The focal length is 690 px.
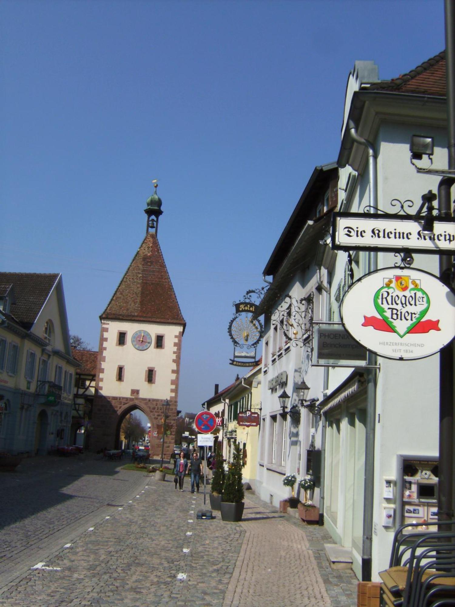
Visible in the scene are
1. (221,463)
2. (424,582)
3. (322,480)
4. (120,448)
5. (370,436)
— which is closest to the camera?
(424,582)

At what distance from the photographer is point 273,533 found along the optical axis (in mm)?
14438

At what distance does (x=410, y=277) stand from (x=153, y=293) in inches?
2035

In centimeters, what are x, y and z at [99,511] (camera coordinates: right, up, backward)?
(-309, -502, -1664)

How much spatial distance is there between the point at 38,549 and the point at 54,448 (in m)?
38.7

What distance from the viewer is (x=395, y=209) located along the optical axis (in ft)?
29.8

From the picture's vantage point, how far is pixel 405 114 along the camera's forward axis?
926cm

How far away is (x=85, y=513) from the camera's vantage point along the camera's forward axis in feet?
52.4

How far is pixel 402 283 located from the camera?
5086 mm

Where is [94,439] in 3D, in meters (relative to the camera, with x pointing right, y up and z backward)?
(-9.97, -10.15, -51.41)

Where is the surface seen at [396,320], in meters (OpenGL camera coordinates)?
(1.22, -0.12, -4.99)

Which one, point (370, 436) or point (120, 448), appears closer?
point (370, 436)

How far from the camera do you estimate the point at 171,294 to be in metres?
56.8

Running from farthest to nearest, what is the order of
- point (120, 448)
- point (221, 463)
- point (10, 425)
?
point (120, 448) → point (10, 425) → point (221, 463)

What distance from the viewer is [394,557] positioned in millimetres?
4734

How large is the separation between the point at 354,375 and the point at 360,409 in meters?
1.12

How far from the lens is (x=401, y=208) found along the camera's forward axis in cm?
674

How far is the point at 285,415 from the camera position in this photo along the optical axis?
21.3 meters

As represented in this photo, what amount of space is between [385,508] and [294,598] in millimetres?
1530

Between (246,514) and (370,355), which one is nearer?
(370,355)

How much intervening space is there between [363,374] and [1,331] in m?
28.9

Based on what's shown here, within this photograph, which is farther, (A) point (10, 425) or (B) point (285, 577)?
(A) point (10, 425)

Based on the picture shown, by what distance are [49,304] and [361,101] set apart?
125ft
